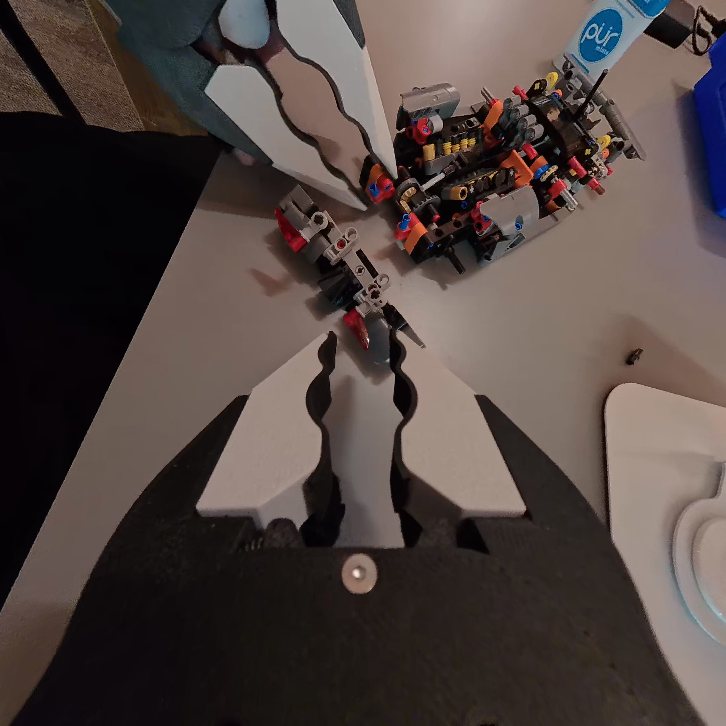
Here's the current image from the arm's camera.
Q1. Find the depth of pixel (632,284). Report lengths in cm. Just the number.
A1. 25.6

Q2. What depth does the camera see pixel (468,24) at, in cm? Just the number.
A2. 29.8

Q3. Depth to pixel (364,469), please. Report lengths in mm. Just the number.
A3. 173

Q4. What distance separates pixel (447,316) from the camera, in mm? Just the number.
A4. 210

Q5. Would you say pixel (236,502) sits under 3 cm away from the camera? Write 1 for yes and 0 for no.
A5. 0

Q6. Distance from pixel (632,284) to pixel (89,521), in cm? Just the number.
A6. 39.6

